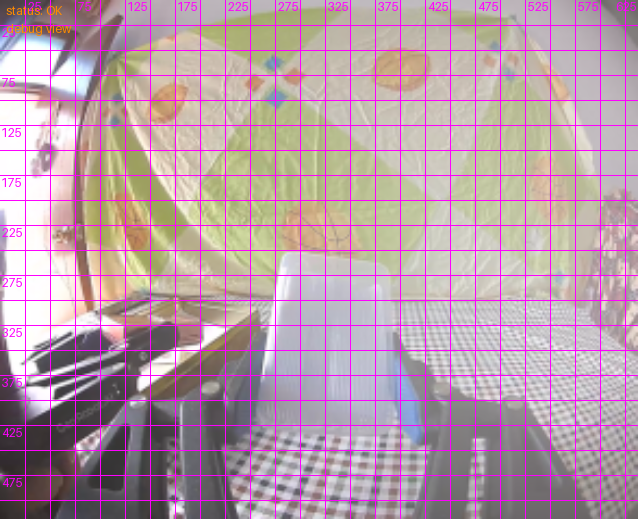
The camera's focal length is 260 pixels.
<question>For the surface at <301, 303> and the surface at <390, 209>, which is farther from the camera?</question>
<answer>surface at <390, 209></answer>
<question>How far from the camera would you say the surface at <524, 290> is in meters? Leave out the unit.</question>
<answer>0.444</answer>
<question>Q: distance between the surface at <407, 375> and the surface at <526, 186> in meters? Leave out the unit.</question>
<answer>0.573</answer>
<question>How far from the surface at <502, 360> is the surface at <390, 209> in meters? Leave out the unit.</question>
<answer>0.328</answer>
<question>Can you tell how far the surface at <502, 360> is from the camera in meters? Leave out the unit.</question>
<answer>0.266</answer>
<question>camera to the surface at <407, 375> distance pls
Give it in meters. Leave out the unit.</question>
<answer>0.081</answer>
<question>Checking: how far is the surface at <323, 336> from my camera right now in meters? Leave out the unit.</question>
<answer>0.098</answer>
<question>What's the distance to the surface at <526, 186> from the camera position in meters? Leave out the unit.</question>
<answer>0.411</answer>
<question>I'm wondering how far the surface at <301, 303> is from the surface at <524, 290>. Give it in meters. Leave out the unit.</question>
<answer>0.585</answer>
